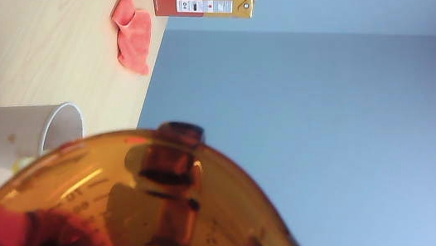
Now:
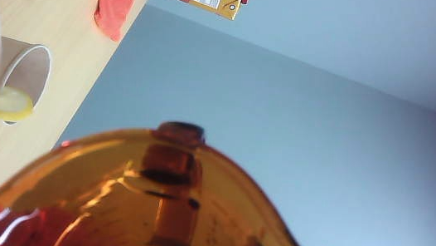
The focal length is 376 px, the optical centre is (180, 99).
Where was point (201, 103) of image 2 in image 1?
[252, 106]
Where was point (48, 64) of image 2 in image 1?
[79, 117]
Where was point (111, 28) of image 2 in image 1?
[137, 64]
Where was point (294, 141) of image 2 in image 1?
[361, 116]
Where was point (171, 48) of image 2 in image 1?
[207, 63]
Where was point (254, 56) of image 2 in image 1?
[290, 44]
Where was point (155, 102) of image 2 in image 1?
[207, 119]
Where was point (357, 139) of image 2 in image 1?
[428, 93]
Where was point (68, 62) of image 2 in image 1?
[107, 108]
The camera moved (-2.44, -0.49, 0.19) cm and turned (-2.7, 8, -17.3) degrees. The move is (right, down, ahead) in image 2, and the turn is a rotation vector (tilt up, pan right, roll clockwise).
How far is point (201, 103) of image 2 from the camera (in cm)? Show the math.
Match in image 1: (252, 106)
Lens distortion: small
Corrected for the turn = (252, 106) rotated by (2.7, -8, 17.3) degrees = (197, 101)
Disparity in x = 197 - 201 = -4 px, too small to triangulate
Depth by eye ~ 214.1 cm
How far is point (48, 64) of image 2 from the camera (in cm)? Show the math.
Match in image 1: (79, 117)
Lens distortion: small
Corrected for the turn = (79, 117) rotated by (2.7, -8, 17.3) degrees = (23, 59)
Disparity in x = 23 - 48 = -25 px
Pixels from centre = 23 - 180 = -157 px
Depth = (focal length * move right - pixels from centre * move ahead) / disparity = (376 * (-2.44) - (-157) * 0.19) / (-25) = (-917.44 - (-29.83)) / (-25) = -887.61 / (-25) = 35.5 cm
